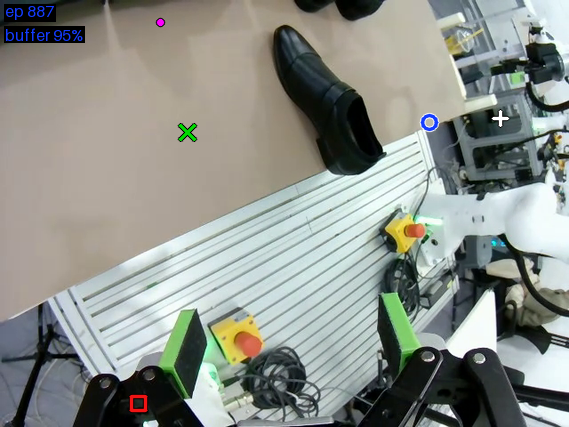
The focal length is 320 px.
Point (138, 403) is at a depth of 9.1 cm.
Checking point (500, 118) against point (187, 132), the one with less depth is point (187, 132).
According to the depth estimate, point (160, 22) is 38.5 cm from the camera.
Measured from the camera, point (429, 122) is 72.5 cm away.
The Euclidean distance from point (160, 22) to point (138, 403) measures 47.5 cm.
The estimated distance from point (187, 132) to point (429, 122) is 59.1 cm.
